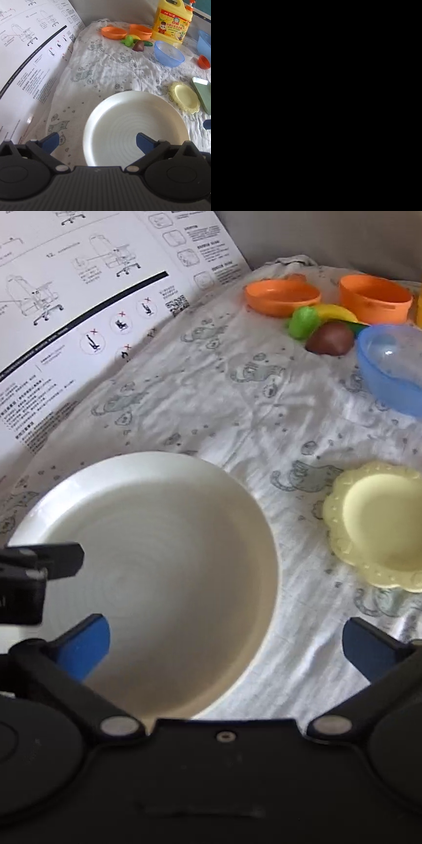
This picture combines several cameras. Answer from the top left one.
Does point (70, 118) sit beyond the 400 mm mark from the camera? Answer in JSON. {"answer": false}
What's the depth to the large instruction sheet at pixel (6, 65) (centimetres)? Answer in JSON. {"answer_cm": 18.1}
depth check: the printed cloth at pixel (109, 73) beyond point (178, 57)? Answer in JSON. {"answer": false}
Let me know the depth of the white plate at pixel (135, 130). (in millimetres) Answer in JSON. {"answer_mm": 199}
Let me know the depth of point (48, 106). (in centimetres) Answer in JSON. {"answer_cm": 25.6}
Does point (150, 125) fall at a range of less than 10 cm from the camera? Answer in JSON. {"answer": false}
